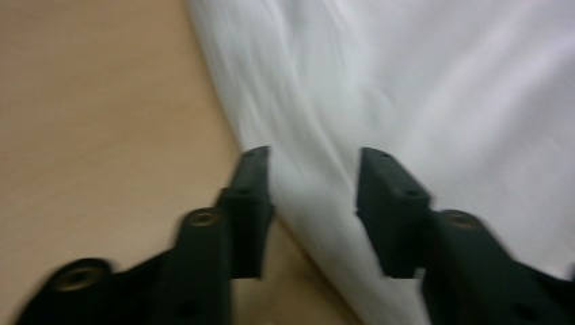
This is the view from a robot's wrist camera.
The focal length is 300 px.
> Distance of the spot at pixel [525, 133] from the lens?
7.2 inches
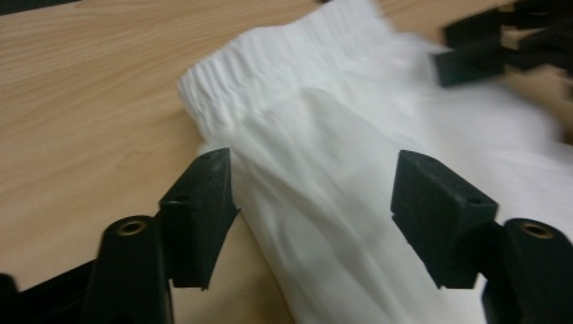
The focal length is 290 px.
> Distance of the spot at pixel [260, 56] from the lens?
7.8 inches
